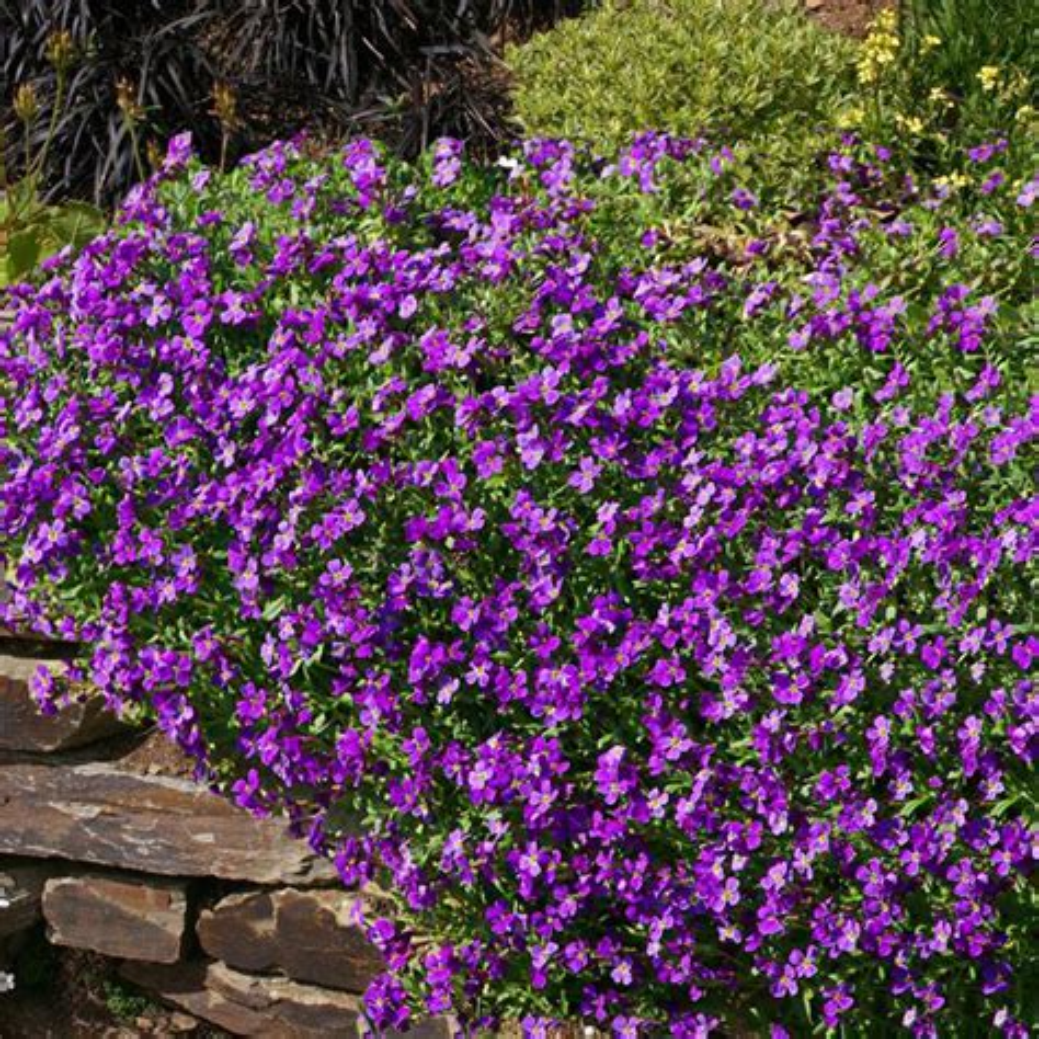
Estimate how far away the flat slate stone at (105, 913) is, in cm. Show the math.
Edge pixels: (41, 908), (185, 926)
Actual span ≈ 36.2 cm
Span in pixels = sqrt((185 - 41)^2 + (926 - 908)^2) = 145 px
Focal length ≈ 1790 px
Depth = focal length * actual span / span in pixels = 1790 * 36.2 / 145 = 446.9 cm
